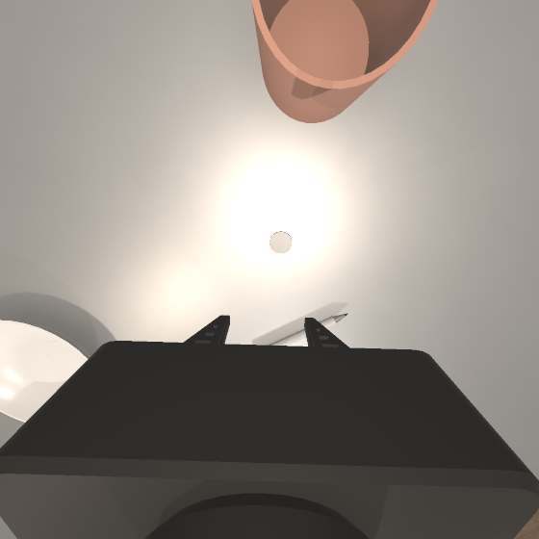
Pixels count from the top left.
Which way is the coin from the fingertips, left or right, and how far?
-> 1.1 cm to the right.
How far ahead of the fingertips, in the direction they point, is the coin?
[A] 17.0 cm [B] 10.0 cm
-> B
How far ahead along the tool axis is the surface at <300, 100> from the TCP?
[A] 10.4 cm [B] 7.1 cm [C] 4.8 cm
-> C
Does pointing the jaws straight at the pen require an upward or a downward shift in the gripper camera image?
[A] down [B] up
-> A
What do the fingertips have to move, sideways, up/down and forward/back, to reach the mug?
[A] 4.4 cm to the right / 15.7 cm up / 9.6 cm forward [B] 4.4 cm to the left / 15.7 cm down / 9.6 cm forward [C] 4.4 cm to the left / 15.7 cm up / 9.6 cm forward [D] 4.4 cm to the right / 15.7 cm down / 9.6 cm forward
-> A
